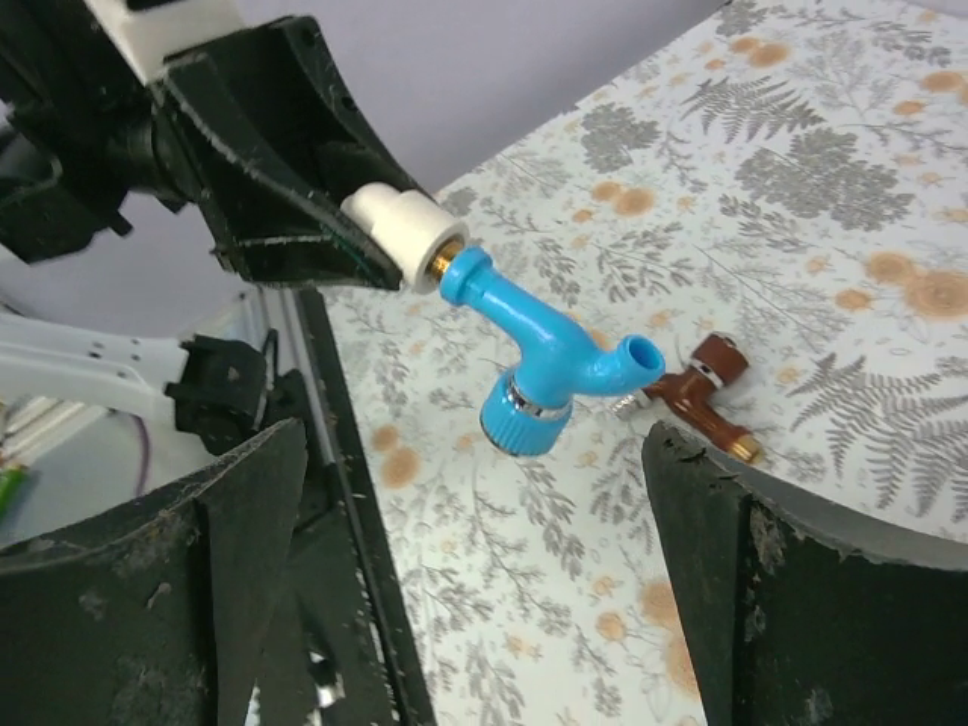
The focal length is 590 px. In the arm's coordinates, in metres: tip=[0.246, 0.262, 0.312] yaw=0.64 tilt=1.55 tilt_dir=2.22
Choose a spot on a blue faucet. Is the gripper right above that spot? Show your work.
Blue faucet: at (537, 363)
Where the gripper would land: (653, 663)
Offset right in the picture ≈ 0.001 m
Offset up in the picture ≈ 0.073 m
Picture right, in the arm's axes = (cos(yaw), sin(yaw)) = (cos(0.64), sin(0.64)) = (0.802, 0.597)
Picture up, in the arm's axes = (-sin(yaw), cos(yaw)) = (-0.597, 0.802)
Move = offset right × picture right + offset up × picture up = 0.001 × (0.802, 0.597) + 0.073 × (-0.597, 0.802) = (-0.043, 0.059) m
Target = tip + move = (0.246, 0.262) + (-0.043, 0.059) = (0.203, 0.321) m
Distance to move = √((-0.043)² + 0.059²) = 0.073 m
Lined up (within 0.02 m)? 0.073 ≥ 0.02, so no
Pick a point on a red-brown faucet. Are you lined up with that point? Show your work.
Red-brown faucet: at (704, 397)
Where the gripper would land: (653, 663)
Offset right in the picture ≈ 0.073 m
Offset up in the picture ≈ 0.170 m
Picture right, in the arm's axes = (cos(yaw), sin(yaw)) = (cos(0.64), sin(0.64)) = (0.802, 0.597)
Picture up, in the arm's axes = (-sin(yaw), cos(yaw)) = (-0.597, 0.802)
Move = offset right × picture right + offset up × picture up = 0.073 × (0.802, 0.597) + 0.170 × (-0.597, 0.802) = (-0.043, 0.180) m
Target = tip + move = (0.246, 0.262) + (-0.043, 0.180) = (0.203, 0.442) m
Distance to move = √((-0.043)² + 0.180²) = 0.185 m
Lined up (within 0.02 m)? 0.185 ≥ 0.02, so no
